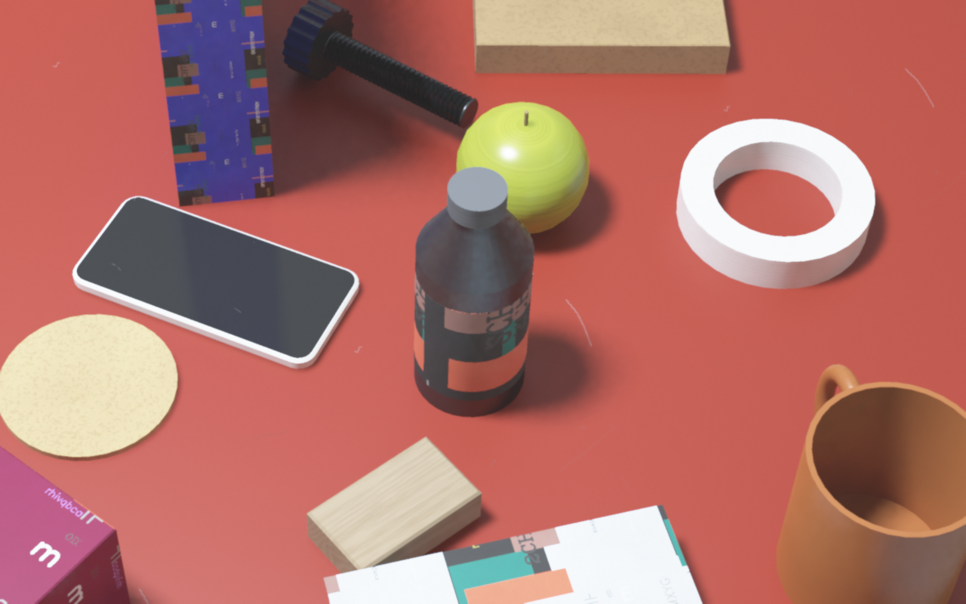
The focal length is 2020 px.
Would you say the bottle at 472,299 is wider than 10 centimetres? No.
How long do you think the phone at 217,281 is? 15.2 centimetres.
